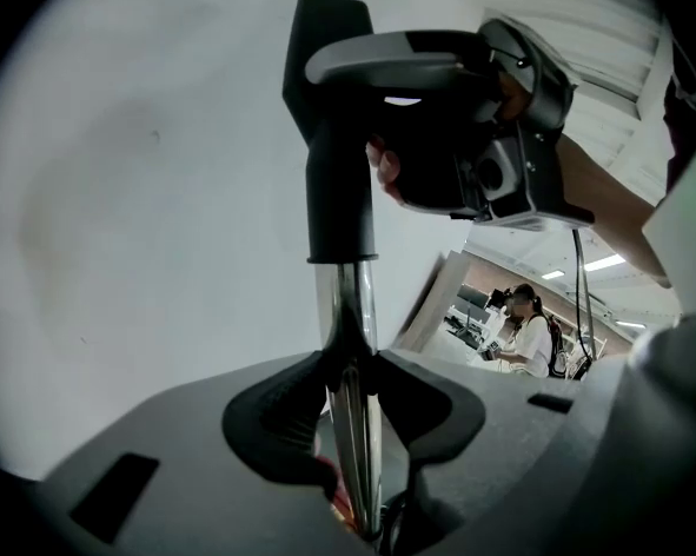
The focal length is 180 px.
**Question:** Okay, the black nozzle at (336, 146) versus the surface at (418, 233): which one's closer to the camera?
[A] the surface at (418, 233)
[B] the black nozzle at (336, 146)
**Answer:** [B]

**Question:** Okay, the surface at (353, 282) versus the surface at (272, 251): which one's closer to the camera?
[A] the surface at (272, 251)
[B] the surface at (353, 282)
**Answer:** [B]

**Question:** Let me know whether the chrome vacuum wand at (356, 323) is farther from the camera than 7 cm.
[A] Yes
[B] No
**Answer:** [A]

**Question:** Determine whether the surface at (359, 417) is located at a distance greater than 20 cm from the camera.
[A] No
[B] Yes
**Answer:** [A]

